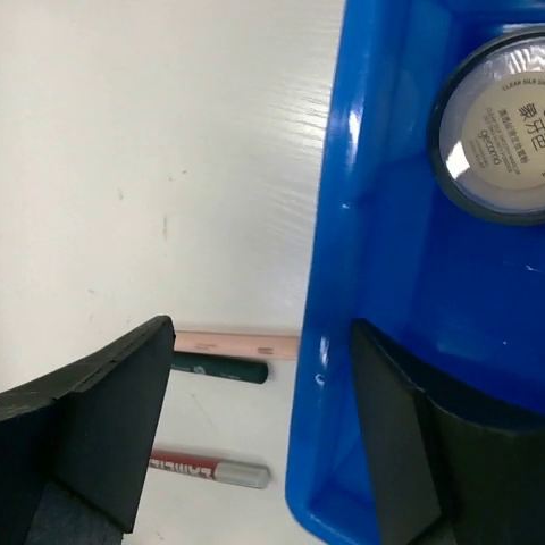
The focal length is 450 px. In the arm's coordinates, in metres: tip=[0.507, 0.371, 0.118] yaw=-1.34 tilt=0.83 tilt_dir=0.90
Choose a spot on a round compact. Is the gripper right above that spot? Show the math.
Round compact: pixel (534, 119)
Spot straight below the gripper: (367, 271)
Gap right in the image ~ 0.067 m
Gap up in the image ~ 0.066 m
Image right, in the arm's axes = (cos(yaw), sin(yaw)) = (cos(-1.34), sin(-1.34)) = (0.229, -0.973)
Image up, in the arm's axes = (-sin(yaw), cos(yaw)) = (0.973, 0.229)
Move = gap right * image right + gap up * image up = 0.067 * (0.229, -0.973) + 0.066 * (0.973, 0.229) = (0.080, -0.050) m
Target = tip + move = (0.507, 0.371) + (0.080, -0.050) = (0.587, 0.321) m
Distance to move = sqrt(0.080**2 + (-0.050)**2) = 0.094 m
Lined up (within 0.02 m)? 0.094 >= 0.02, so no
